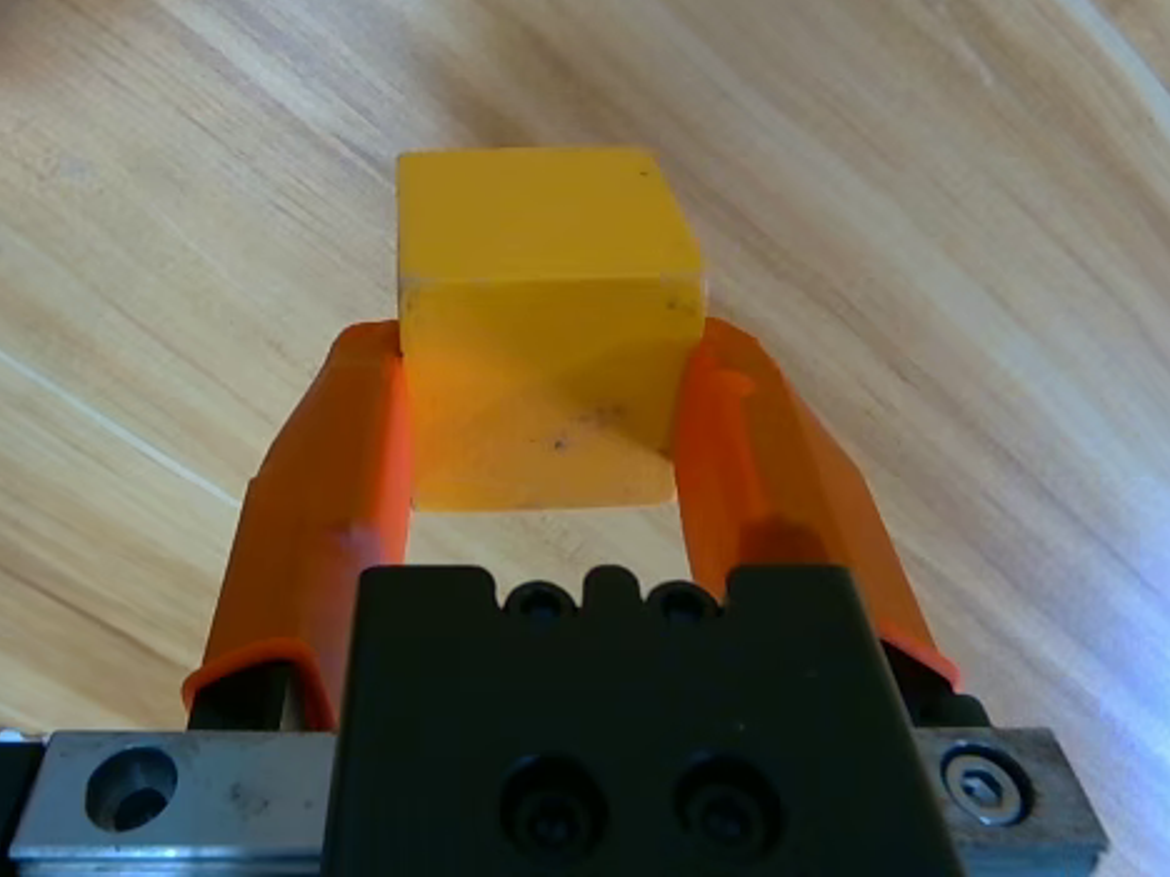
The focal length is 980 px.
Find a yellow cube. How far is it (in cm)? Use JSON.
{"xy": [553, 266], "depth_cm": 12.9}
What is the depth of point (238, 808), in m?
0.076
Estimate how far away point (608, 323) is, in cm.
13.0
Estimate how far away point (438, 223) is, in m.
0.136
